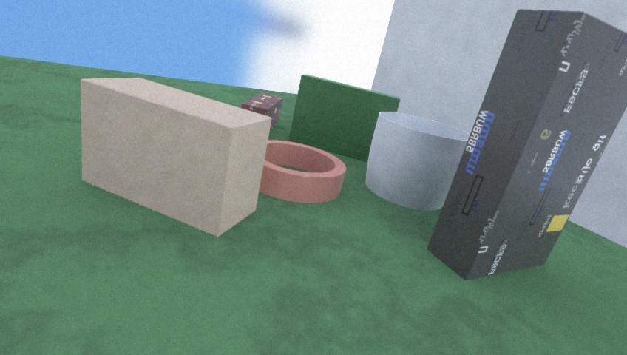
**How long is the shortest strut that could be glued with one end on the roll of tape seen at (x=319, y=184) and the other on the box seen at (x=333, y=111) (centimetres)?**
8.3

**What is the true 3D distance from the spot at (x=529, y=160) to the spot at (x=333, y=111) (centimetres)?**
26.5

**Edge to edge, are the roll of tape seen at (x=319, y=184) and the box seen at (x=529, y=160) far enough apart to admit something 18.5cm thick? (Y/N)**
N

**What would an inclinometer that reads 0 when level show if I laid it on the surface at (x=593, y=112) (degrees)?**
90

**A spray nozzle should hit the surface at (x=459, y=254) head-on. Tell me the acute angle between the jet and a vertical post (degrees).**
90

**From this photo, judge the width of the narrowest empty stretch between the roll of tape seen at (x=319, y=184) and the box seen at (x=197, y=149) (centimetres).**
3.3

